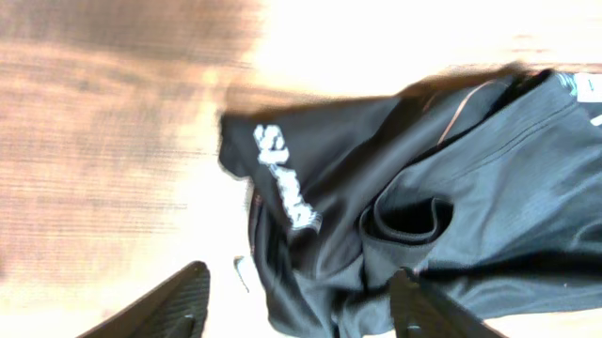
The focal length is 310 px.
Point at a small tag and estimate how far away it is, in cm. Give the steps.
Location: (584, 78)
Edge pixels: (588, 73), (588, 101)
Apparent size = 101 - 73 = 28 px
Physical size ~ 1.3 cm
Depth = focal length * physical size / apparent size = 310 * 1.3 / 28 = 14.4 cm
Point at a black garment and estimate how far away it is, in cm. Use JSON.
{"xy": [450, 191], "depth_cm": 14.2}
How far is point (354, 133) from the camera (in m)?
0.134
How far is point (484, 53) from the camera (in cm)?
13.1
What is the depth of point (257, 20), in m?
0.116
